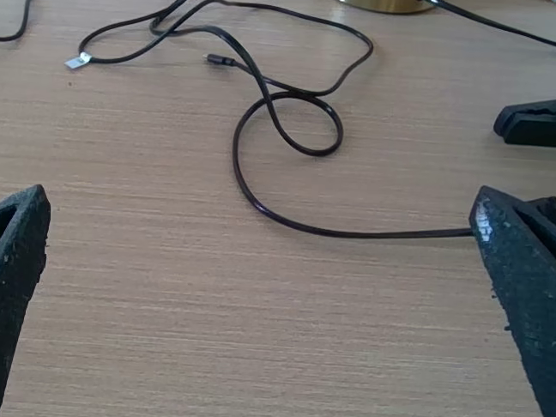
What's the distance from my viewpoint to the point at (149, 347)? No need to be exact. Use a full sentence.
The distance from the camera to the point at (149, 347) is 259 mm.
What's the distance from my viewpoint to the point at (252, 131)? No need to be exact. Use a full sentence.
The distance from the camera to the point at (252, 131) is 374 mm.
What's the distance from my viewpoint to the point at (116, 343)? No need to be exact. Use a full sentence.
The distance from the camera to the point at (116, 343) is 258 mm.
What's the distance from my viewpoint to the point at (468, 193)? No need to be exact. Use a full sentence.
The distance from the camera to the point at (468, 193) is 364 mm.
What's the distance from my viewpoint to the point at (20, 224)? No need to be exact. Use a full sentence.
The distance from the camera to the point at (20, 224) is 96 mm.
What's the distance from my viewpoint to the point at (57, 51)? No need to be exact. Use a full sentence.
The distance from the camera to the point at (57, 51) is 407 mm.
